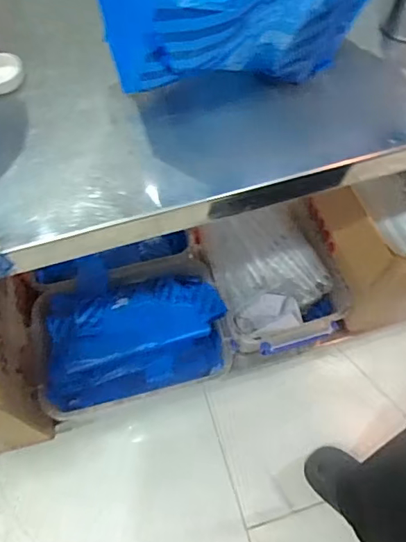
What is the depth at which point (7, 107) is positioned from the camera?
20.72 inches

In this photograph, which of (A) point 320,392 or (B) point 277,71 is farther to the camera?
(A) point 320,392

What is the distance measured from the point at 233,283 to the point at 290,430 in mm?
365

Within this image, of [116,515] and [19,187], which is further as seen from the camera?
[116,515]

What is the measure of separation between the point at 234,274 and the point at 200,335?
0.459ft

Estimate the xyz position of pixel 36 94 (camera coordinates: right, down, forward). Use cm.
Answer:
(-18.2, -19.2, 53.0)

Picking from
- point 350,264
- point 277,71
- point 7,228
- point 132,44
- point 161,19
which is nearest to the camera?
point 161,19

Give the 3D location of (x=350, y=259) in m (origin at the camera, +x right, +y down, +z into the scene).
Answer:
(0.262, -0.022, 0.893)

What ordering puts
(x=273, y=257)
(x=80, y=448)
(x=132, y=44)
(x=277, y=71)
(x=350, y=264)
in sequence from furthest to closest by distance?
(x=80, y=448) → (x=273, y=257) → (x=350, y=264) → (x=277, y=71) → (x=132, y=44)

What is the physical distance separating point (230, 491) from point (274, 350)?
0.34 metres

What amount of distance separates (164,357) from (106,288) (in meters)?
0.19

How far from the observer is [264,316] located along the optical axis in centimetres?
100.7

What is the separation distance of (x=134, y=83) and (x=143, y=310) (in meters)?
0.60

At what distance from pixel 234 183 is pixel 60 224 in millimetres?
168

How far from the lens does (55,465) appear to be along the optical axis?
1102mm

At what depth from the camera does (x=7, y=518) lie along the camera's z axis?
41.31 inches

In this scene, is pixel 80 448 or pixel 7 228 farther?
pixel 80 448

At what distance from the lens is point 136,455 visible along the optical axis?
112.6 cm

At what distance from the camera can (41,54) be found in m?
0.55

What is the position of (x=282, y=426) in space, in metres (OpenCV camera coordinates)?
(0.172, 0.332, 1.116)

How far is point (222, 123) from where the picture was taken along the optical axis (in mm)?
511

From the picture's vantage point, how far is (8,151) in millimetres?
499

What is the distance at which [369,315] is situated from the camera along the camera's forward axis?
1.02 meters
